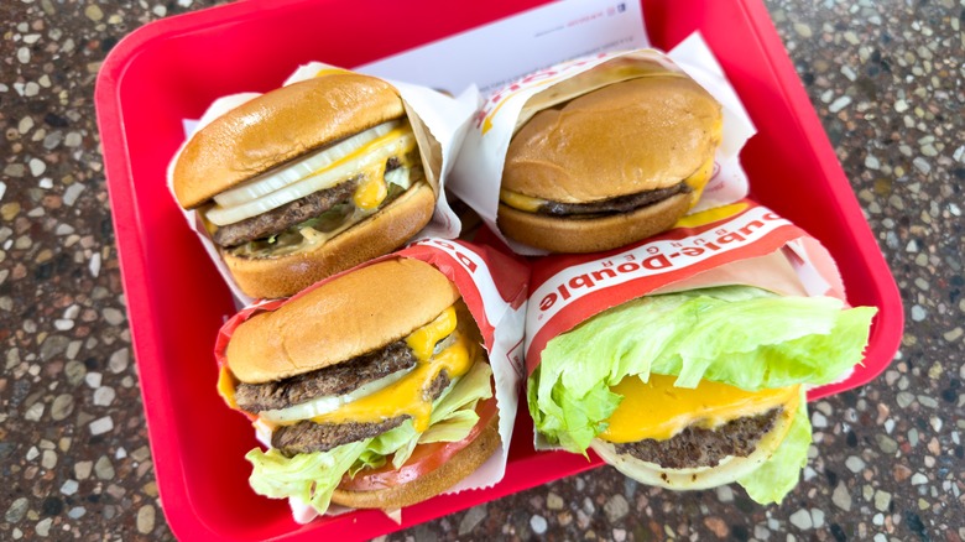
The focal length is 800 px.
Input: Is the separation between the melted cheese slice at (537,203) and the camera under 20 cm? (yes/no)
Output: No
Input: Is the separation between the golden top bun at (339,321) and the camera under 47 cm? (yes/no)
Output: Yes
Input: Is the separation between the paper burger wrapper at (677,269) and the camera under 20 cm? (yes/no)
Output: No
